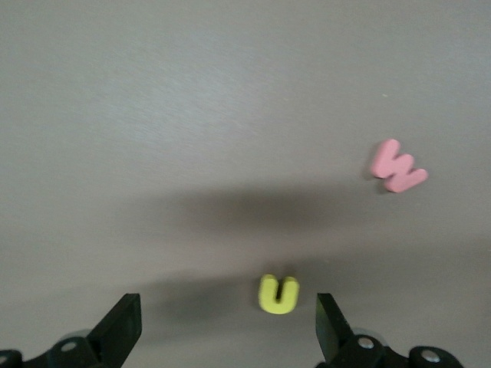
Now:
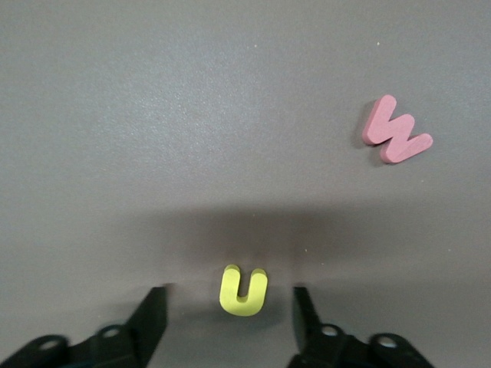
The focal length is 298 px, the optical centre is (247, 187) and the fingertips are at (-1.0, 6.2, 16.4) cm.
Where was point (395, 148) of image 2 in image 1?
[397, 180]
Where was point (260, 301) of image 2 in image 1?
[292, 303]
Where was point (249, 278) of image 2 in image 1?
[282, 284]
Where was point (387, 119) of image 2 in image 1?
[392, 158]
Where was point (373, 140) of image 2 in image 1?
[380, 175]
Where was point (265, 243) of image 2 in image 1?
[295, 257]
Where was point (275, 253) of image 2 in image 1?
[303, 265]
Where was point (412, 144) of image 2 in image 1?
[411, 177]
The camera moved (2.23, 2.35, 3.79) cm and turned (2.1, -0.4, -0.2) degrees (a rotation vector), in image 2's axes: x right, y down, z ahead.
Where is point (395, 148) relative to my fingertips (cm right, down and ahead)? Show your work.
Match in image 1: (397, 180)
Lens distortion: small
Corrected for the turn = (397, 180) rotated by (-2.1, 0.4, 0.2) degrees = (400, 191)
Parallax in y = 191 − 148 = 43 px
Pixels from centre = 191 − 187 = 4 px
Depth = (focal length × move down − pixels from centre × move ahead) / parallax = (298 × 2.35 − 4 × 3.79) / 43 = (700.3 − 15.16) / 43 = 685.14 / 43 = 15.9 cm
Right of the camera = (x − centre x) × depth / focal length = (395 − 247) × 15.9 / 298 = 7.9 cm
Down from the camera = (y − centre y) × depth / focal length = (148 − 187) × 15.9 / 298 = -2.1 cm
Offset = (right, down, depth) − fingertips = (7.9, -2.1, 15.9) − (-1.0, 6.2, 16.4) = (8.9, -8.3, -0.5) cm
Would closing now pinch that exact spot? no
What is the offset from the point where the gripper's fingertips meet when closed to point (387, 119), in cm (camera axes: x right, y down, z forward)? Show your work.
Match in image 1: (392, 158)
Lens distortion: small
Corrected for the turn = (392, 158) rotated by (-2.1, 0.4, 0.2) degrees = (394, 169)
Parallax in y = 169 − 119 = 50 px
Pixels from centre = 169 − 187 = -18 px
Depth = (focal length × move down − pixels from centre × move ahead) / parallax = (298 × 2.35 − (-18) × 3.79) / 50 = (700.3 − (-68.22)) / 50 = 768.52 / 50 = 15.4 cm
Right of the camera = (x − centre x) × depth / focal length = (387 − 247) × 15.4 / 298 = 7.2 cm
Down from the camera = (y − centre y) × depth / focal length = (119 − 187) × 15.4 / 298 = -3.5 cm
Offset = (right, down, depth) − fingertips = (7.2, -3.5, 15.4) − (-1.0, 6.2, 16.4) = (8.2, -9.7, -1.0) cm
Would closing now pinch that exact spot? no
